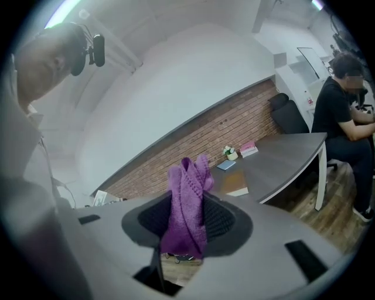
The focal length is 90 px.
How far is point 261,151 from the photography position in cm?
69.1

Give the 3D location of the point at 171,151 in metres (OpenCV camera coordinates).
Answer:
(-0.200, 0.039, 1.246)

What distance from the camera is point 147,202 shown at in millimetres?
65

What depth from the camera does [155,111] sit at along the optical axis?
43.43 inches

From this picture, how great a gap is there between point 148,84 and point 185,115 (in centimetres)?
80.7

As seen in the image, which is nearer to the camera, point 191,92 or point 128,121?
point 191,92

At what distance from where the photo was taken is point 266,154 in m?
0.596

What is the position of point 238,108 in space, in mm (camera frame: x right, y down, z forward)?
(690, -517, 1000)

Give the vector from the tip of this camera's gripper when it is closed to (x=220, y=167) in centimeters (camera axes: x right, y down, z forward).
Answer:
(39.7, 15.3, 82.4)

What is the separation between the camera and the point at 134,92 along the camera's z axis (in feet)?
3.810

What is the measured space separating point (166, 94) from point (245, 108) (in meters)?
1.072

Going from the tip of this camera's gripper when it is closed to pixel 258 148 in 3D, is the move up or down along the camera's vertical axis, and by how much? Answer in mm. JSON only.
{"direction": "up", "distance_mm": 55}

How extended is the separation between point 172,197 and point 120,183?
216.0 cm

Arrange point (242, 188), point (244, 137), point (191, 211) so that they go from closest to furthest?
1. point (191, 211)
2. point (242, 188)
3. point (244, 137)

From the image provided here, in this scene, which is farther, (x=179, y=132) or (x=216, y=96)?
(x=179, y=132)

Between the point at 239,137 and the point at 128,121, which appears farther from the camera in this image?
the point at 128,121

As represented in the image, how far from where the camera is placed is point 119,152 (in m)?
1.319

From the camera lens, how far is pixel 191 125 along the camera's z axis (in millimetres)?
1155

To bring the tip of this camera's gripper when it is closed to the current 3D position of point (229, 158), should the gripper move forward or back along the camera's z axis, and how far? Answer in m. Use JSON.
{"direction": "forward", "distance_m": 0.850}

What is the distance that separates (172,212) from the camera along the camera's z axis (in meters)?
0.088

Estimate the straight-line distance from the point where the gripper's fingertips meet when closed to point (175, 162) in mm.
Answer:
1159

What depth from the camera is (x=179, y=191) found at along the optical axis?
0.307 feet

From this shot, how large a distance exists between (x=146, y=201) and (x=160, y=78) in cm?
149.2

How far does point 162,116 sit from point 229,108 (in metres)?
0.892

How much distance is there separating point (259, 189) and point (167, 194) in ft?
1.644

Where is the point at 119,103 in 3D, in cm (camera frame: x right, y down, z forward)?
(-117.2, -80.4, 124.8)

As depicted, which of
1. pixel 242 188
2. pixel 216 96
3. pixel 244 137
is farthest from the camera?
pixel 244 137
